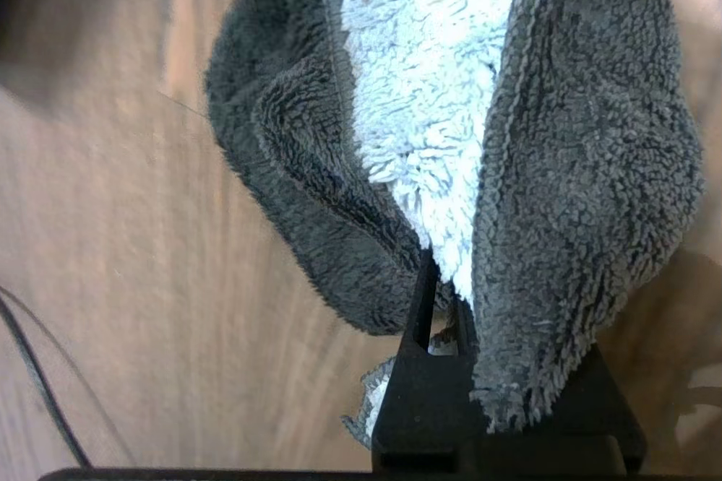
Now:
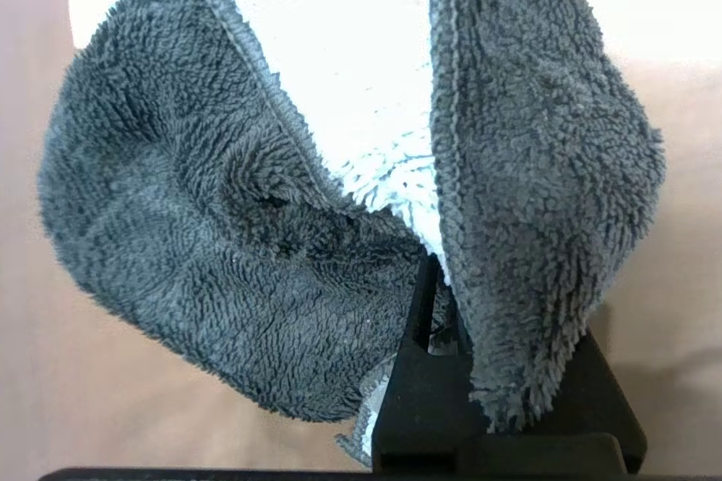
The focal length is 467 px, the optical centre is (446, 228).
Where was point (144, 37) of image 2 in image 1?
out of view
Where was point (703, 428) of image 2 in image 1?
out of view
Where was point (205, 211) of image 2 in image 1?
out of view
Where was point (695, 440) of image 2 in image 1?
out of view
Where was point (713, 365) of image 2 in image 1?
out of view
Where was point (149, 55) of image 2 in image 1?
out of view
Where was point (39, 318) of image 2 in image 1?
out of view
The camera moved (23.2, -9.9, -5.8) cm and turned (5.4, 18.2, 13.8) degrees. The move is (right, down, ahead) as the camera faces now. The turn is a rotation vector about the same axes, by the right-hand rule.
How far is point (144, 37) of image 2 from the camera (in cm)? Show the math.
Match in image 1: out of view, so can't triangulate
Estimated depth ≈ 11.1 cm
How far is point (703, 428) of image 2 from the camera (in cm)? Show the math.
Match in image 1: out of view, so can't triangulate
Estimated depth ≈ 15.1 cm
